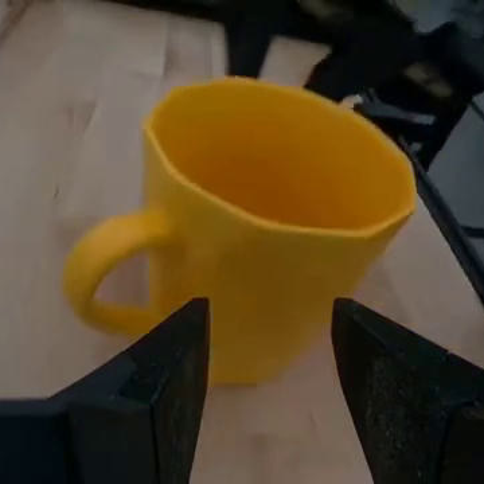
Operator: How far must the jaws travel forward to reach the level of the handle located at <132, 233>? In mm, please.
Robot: The remaining forward travel before the fingers are even with the handle located at <132, 233> is 25 mm.
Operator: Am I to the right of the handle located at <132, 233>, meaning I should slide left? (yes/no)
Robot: Yes
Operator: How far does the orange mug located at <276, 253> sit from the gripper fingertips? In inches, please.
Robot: The orange mug located at <276, 253> sits 0.8 in from the gripper's fingertips.
